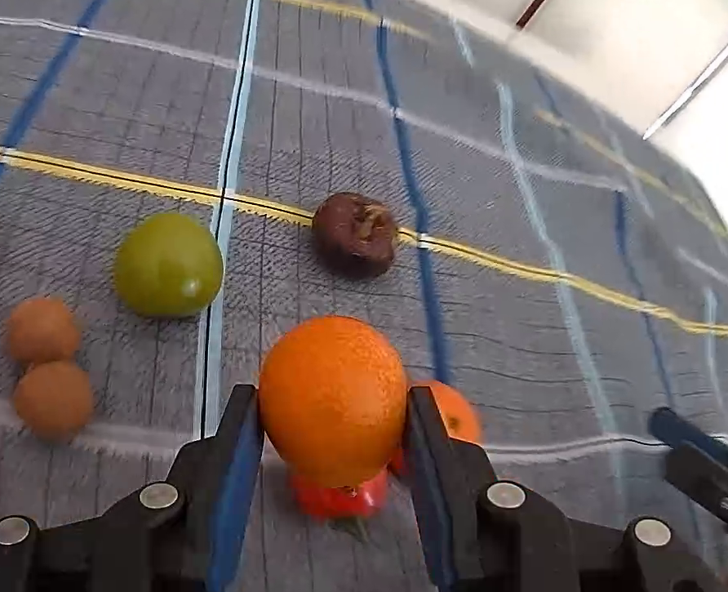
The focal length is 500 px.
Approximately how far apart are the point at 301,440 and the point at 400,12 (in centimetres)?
43.0

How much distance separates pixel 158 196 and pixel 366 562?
0.546 feet

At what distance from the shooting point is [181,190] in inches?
8.05

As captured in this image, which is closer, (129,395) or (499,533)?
(499,533)

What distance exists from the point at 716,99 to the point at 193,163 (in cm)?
110.4

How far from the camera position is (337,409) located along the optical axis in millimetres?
103

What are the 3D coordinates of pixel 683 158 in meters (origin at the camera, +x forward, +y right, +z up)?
(0.940, 0.728, 0.298)

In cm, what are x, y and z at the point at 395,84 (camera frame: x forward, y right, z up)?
(33.3, 2.4, 14.9)

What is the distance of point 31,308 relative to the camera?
0.133 metres

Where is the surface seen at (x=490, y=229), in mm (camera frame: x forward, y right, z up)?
(293, 76, 39)

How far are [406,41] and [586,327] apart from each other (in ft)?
0.871

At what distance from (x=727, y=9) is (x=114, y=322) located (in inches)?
42.64

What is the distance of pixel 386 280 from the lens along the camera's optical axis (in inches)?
9.16

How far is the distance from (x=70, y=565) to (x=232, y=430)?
4.3cm

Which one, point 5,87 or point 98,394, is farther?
point 5,87

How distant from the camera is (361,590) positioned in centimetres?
15.4

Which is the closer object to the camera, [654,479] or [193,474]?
[193,474]

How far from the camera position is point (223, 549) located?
0.242ft

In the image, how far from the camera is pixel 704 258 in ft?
1.575

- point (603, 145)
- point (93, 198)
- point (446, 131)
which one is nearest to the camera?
point (93, 198)

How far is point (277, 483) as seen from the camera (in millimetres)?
163

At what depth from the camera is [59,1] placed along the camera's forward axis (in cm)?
23.0

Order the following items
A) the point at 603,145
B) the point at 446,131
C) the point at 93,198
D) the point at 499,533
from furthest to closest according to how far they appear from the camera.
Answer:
the point at 603,145
the point at 446,131
the point at 93,198
the point at 499,533
